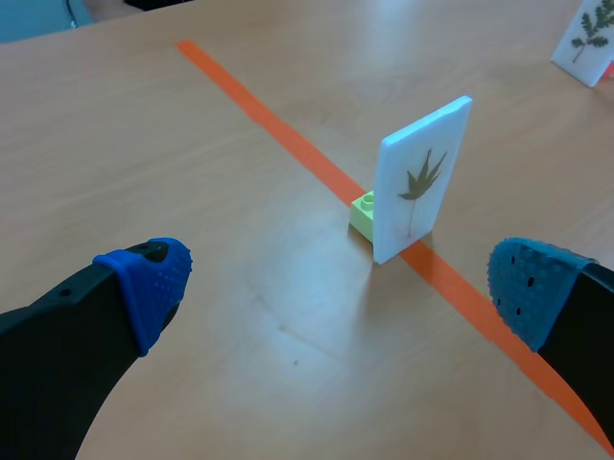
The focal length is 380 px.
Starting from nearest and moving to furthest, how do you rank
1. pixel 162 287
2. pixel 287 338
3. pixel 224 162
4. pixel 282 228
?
pixel 162 287
pixel 287 338
pixel 282 228
pixel 224 162

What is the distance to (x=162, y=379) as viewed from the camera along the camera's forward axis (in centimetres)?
18.2

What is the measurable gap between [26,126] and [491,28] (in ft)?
1.488

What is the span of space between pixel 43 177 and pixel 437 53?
1.174 feet

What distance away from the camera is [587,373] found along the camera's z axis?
0.081m

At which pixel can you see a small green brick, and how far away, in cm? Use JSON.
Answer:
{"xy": [365, 214], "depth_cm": 22.5}

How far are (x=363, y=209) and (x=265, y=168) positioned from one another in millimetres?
83

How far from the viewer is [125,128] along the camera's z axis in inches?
11.53

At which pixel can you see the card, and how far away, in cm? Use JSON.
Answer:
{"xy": [421, 183], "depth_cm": 19.5}

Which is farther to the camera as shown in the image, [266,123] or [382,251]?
[266,123]

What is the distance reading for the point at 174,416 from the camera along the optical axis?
17.3 centimetres

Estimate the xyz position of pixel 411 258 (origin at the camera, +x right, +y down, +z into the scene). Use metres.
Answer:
(0.060, 0.013, 0.226)

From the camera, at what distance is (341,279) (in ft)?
0.712

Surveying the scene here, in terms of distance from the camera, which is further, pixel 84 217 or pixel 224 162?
pixel 224 162

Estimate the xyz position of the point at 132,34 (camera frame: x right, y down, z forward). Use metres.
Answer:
(-0.181, -0.207, 0.381)

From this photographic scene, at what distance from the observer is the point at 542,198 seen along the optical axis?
25.6 cm

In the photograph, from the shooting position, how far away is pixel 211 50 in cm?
36.5

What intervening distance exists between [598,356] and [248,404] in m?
0.143

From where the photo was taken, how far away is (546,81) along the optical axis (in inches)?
13.48
